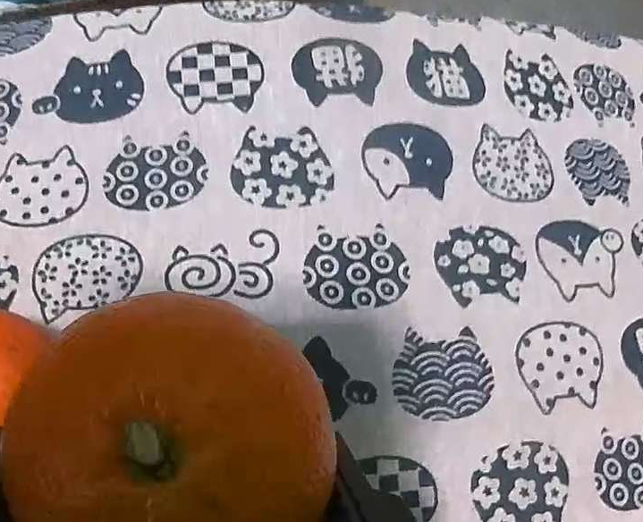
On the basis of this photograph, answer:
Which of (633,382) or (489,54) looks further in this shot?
(489,54)

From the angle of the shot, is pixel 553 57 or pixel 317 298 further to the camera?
pixel 553 57

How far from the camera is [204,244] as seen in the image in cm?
20.6

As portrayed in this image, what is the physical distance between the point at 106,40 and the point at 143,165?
0.215ft

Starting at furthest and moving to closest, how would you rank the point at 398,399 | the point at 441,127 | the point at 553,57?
the point at 553,57 > the point at 441,127 > the point at 398,399

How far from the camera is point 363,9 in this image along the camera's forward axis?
0.25 m

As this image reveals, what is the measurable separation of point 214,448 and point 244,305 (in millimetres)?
124

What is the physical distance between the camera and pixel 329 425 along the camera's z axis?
0.10 metres

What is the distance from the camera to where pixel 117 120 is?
217mm

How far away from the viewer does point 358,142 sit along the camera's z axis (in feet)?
0.76

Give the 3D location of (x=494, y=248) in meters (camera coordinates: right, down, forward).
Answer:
(0.073, -0.006, 0.224)

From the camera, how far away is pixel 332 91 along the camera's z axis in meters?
0.23

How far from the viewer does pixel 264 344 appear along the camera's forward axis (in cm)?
9.2

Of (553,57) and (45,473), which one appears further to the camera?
(553,57)

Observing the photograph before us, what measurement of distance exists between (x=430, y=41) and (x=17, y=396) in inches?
9.11

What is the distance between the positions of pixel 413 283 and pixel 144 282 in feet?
0.34

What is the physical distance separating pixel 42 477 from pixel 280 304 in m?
0.13

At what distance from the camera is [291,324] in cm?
19.9

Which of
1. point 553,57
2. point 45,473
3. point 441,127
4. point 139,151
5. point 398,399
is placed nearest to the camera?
point 45,473

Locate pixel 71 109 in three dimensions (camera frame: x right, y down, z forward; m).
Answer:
(-0.104, -0.068, 0.215)

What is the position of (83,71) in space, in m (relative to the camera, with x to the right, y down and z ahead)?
(-0.100, -0.086, 0.217)

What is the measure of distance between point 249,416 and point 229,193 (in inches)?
5.72

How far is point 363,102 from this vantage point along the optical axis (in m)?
0.23
